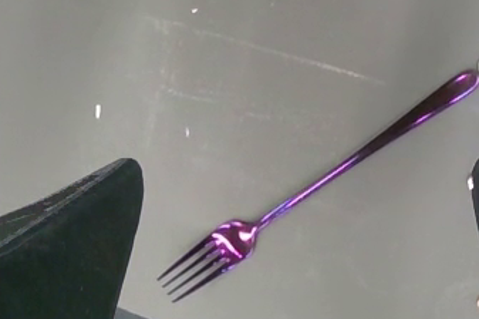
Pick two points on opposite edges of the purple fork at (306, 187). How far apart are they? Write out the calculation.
Physical span: about 22.1 cm
Edges: (168, 289), (465, 71)
Span in pixels = sqrt((465 - 168)^2 + (289 - 71)^2) = 368 px
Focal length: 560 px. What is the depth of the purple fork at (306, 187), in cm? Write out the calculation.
Distance from the camera = focal length * physical span / span in pixels = 560 * 22.1 / 368 = 33.6 cm
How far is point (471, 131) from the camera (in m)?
0.29
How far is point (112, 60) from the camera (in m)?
0.34
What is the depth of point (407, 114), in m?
0.30
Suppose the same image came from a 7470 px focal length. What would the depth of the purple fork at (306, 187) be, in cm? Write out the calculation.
Distance from the camera = focal length * physical span / span in pixels = 7470 * 22.1 / 368 = 448.6 cm
